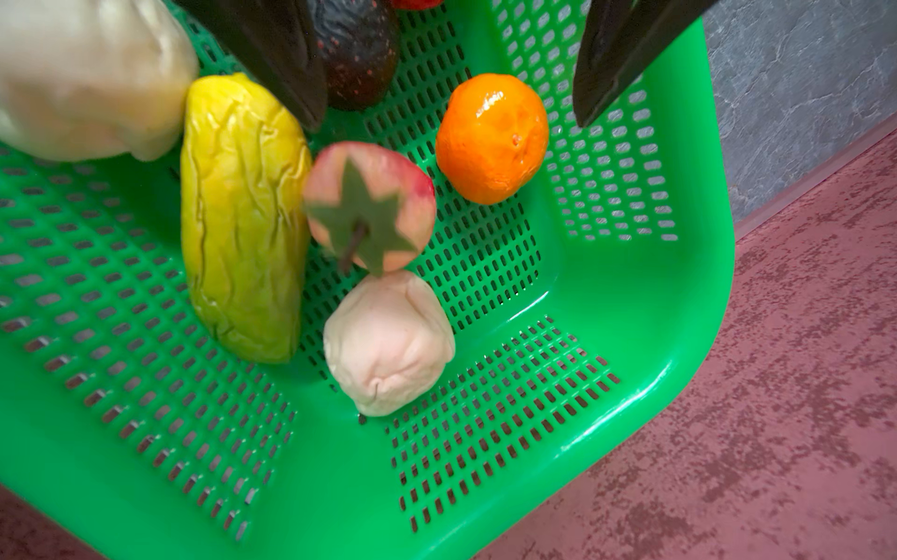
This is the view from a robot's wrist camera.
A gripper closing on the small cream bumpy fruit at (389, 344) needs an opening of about 62 millimeters.
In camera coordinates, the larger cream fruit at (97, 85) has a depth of 99 millimeters.
